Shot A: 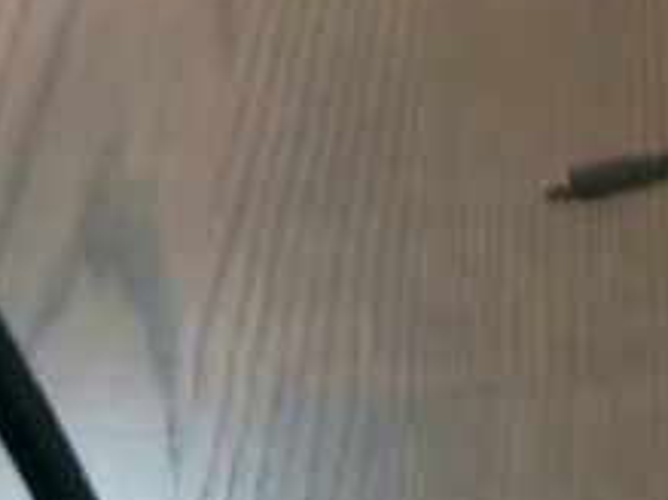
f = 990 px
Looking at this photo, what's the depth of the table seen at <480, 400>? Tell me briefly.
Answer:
276 mm, roughly.
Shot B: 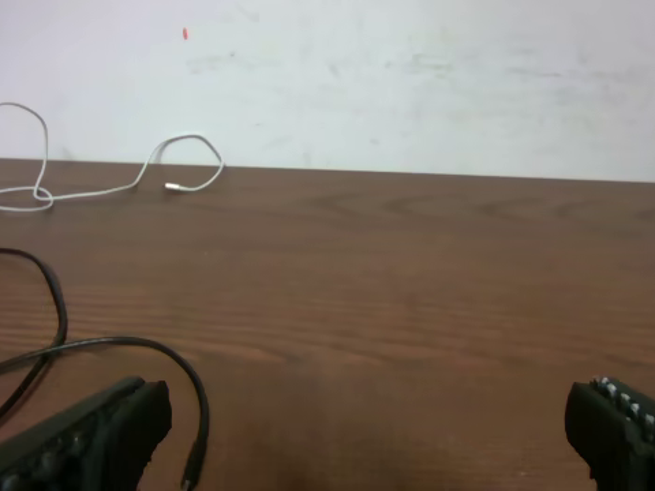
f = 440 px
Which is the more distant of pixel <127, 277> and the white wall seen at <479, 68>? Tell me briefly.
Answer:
The white wall seen at <479, 68> is deeper.
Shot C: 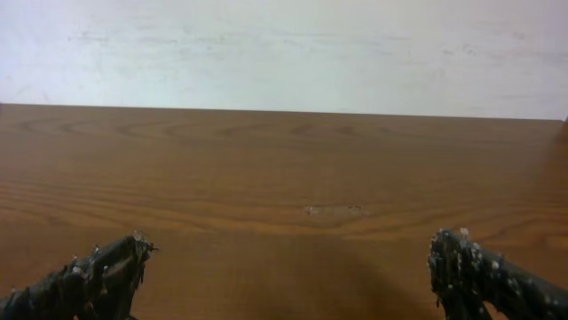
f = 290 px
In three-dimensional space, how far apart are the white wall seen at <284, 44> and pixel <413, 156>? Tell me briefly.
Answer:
Estimated: 308 mm.
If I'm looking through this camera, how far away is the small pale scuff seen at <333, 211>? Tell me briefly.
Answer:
The depth is 359 mm.
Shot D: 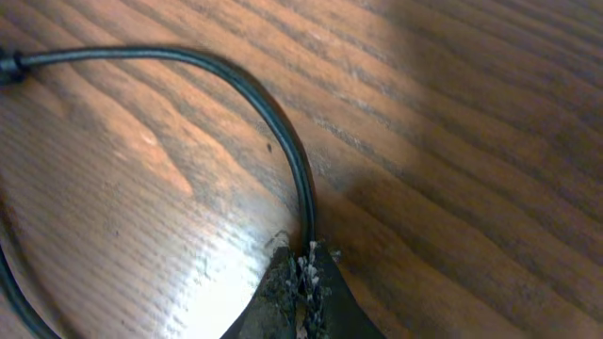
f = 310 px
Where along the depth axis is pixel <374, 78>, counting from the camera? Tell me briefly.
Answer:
Looks like 97 mm.
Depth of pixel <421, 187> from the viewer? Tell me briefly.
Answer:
I'd estimate 93 mm.
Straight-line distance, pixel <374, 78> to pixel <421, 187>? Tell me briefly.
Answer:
Estimated: 37 mm.
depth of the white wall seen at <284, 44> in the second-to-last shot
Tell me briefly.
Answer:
The white wall seen at <284, 44> in the second-to-last shot sits about 546 mm away.
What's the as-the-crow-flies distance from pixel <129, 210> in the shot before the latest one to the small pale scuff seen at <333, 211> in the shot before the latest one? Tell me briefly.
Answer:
It comes to 253 mm.
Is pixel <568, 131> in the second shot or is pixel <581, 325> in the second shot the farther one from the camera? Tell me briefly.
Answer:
Pixel <568, 131> in the second shot is further away.
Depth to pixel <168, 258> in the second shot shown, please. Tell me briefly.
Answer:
Approximately 439 mm.
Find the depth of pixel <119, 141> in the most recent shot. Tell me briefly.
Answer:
I'd estimate 109 mm.
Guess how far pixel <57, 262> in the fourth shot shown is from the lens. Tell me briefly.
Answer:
It's roughly 110 mm from the lens.
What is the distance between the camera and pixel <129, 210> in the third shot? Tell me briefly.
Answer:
About 355 mm.
